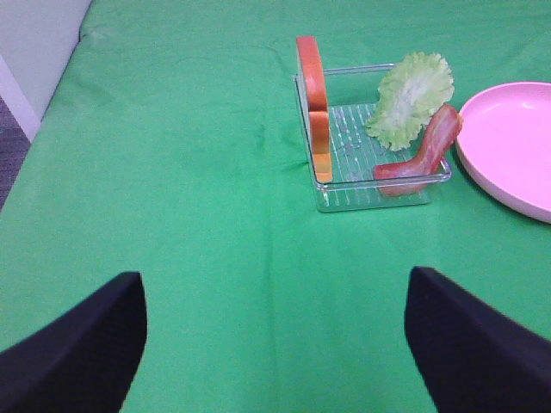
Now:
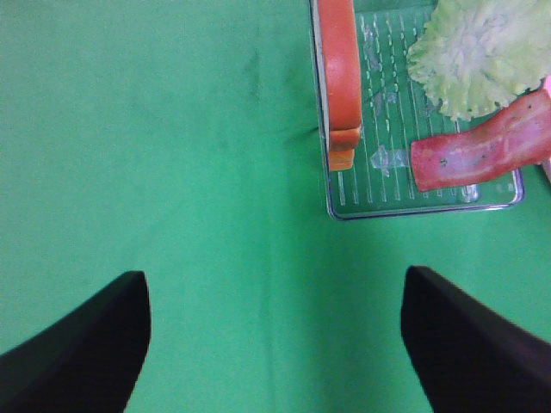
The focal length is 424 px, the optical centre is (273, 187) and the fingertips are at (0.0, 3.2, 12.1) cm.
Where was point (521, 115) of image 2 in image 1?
[436, 123]
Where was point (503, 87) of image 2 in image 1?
[423, 116]
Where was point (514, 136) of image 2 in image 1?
[436, 138]
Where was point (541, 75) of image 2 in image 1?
[443, 102]
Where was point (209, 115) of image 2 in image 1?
[229, 158]
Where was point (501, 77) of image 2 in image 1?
[421, 112]
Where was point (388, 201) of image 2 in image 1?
[361, 204]
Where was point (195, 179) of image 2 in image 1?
[216, 193]
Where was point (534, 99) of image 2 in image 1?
[440, 111]
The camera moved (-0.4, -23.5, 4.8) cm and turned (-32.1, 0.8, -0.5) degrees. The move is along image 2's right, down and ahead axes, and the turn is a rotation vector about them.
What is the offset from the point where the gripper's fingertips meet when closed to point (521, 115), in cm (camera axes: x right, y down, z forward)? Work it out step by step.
Match in image 1: (436, 123)
Lens distortion: small
Corrected for the turn = (436, 123) rotated by (32.1, -0.8, 0.5) degrees = (479, -174)
Parallax in y = -174 - 115 = -289 px
Pixels from centre = -174 - 187 = -361 px
Depth = (focal length × move down - pixels from centre × move ahead) / parallax = (424 × (-23.5) - (-361) × 4.8) / (-289) = (-9964 - (-1732.8)) / (-289) = -8231.2 / (-289) = 28.5 cm
Right of the camera ≈ 16.4 cm
Down from the camera ≈ -4.8 cm
Offset = (right, down, depth) - fingertips = (16.4, -4.8, 28.5) - (0.0, 3.2, 12.1) = (16.4, -8.0, 16.4) cm
Between the fingers? no
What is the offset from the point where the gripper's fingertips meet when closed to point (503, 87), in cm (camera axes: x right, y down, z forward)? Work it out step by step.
Match in image 1: (423, 116)
Lens distortion: small
Corrected for the turn = (423, 116) rotated by (32.1, -0.8, 0.5) degrees = (465, -186)
Parallax in y = -186 - 87 = -273 px
Pixels from centre = -186 - 187 = -373 px
Depth = (focal length × move down - pixels from centre × move ahead) / parallax = (424 × (-23.5) - (-373) × 4.8) / (-273) = (-9964 - (-1790.4)) / (-273) = -8173.6 / (-273) = 29.9 cm
Right of the camera ≈ 16.0 cm
Down from the camera ≈ -7.0 cm
Offset = (right, down, depth) - fingertips = (16.0, -7.0, 29.9) - (0.0, 3.2, 12.1) = (16.0, -10.2, 17.8) cm
Between the fingers? no
